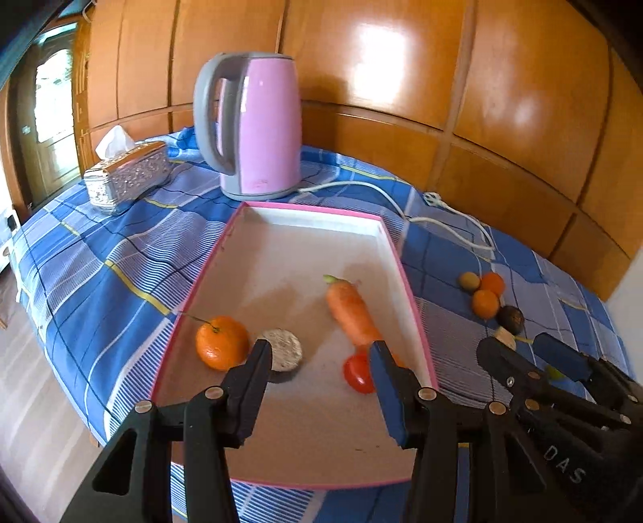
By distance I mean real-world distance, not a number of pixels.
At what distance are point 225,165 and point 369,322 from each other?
286 mm

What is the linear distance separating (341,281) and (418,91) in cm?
42.7

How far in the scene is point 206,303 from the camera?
196 millimetres

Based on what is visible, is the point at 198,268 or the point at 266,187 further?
the point at 266,187

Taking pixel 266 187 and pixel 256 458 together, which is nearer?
pixel 256 458

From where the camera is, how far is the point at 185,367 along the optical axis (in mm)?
154

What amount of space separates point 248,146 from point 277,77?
4.47 inches

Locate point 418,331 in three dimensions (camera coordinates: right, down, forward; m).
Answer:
(0.079, 0.041, 0.183)

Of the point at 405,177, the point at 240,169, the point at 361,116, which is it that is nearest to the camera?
the point at 240,169

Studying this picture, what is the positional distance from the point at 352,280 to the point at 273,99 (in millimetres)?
270

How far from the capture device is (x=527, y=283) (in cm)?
31.3

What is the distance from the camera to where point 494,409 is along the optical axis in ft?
0.198

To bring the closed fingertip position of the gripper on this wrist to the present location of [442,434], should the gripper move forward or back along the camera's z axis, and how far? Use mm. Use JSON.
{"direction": "back", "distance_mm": 76}

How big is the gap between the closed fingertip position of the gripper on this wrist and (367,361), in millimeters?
51

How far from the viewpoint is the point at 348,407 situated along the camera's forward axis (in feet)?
0.515

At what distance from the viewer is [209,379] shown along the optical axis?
0.155m

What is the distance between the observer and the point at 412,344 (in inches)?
7.41

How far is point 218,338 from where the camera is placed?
150mm

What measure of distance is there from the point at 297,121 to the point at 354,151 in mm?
188

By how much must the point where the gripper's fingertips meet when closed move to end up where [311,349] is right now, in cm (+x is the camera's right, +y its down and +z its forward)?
(-0.6, 2.0, 5.9)

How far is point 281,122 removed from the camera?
0.985 feet

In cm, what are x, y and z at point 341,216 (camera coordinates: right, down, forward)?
(2.9, -8.1, 30.8)

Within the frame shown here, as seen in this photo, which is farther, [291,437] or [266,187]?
[266,187]

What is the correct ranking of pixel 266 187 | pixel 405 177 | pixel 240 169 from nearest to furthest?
pixel 240 169 < pixel 266 187 < pixel 405 177

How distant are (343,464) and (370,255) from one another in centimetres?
22.4

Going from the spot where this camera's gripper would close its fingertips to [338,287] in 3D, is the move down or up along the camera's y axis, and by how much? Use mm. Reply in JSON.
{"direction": "up", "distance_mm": 29}

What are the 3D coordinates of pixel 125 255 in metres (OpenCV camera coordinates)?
(-0.243, -0.031, 0.238)
